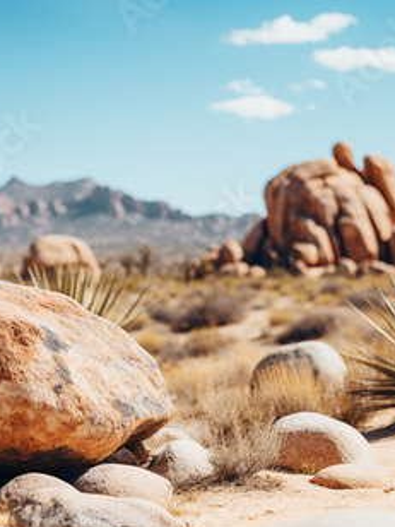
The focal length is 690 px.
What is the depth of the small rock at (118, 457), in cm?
590.2
